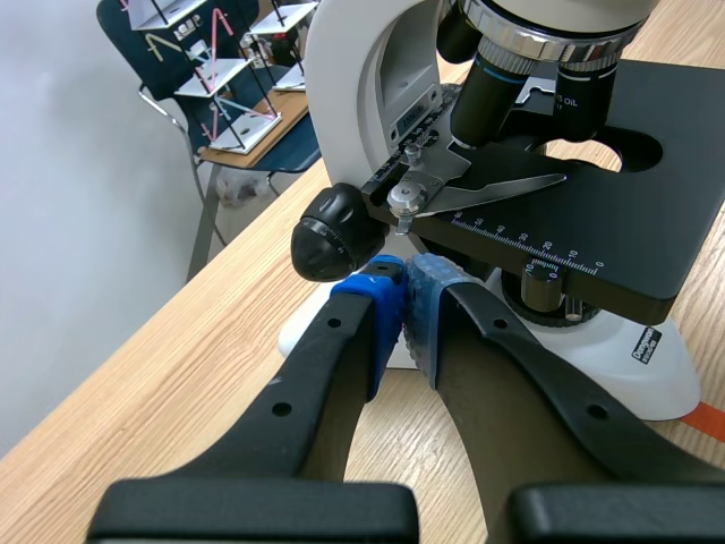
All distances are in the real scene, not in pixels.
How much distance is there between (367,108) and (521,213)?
0.325 feet

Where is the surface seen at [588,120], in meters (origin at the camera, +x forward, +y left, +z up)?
(0.184, -0.092, 0.066)

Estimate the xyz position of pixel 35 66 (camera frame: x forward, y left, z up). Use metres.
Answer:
(1.016, 0.761, 0.493)

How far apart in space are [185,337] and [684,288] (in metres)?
0.439

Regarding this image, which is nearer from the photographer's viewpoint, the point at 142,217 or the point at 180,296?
the point at 180,296

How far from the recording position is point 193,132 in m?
1.234

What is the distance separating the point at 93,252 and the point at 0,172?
26.0cm

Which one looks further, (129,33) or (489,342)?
(129,33)

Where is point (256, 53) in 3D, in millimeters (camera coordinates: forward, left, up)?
(1260, 312, 645)

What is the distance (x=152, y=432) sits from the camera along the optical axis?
0.383 m

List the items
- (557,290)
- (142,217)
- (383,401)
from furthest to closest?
(142,217) → (383,401) → (557,290)

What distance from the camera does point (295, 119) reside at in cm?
121.3

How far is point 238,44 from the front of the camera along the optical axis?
1190mm

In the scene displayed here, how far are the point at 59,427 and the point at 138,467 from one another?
11.0 cm

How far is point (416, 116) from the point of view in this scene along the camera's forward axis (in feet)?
0.832

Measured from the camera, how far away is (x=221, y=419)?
0.373m

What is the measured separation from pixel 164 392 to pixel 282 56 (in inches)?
47.42

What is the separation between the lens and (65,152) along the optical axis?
42.31 inches

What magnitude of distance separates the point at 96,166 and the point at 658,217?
4.320 feet

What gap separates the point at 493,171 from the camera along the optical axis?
7.94 inches

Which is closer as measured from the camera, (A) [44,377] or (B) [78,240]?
(A) [44,377]

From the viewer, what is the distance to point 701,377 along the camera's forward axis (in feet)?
0.984

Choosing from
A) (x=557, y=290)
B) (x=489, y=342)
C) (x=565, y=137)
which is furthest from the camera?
(x=565, y=137)
